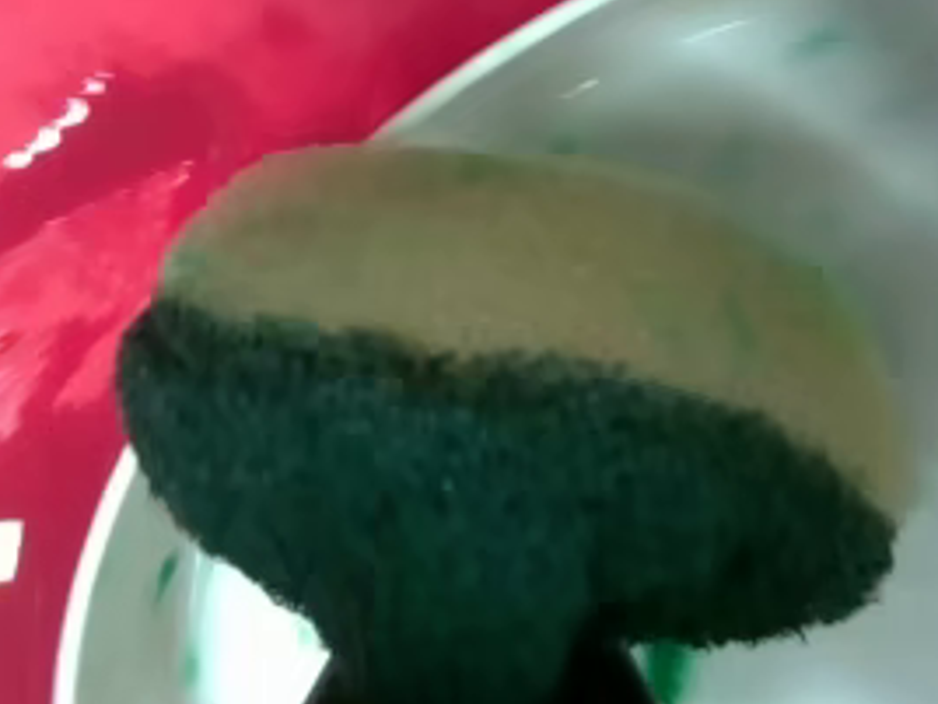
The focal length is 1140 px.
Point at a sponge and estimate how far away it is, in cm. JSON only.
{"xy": [505, 401], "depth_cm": 7.3}
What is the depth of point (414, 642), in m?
0.073
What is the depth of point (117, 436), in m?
0.125
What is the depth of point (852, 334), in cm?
13.2
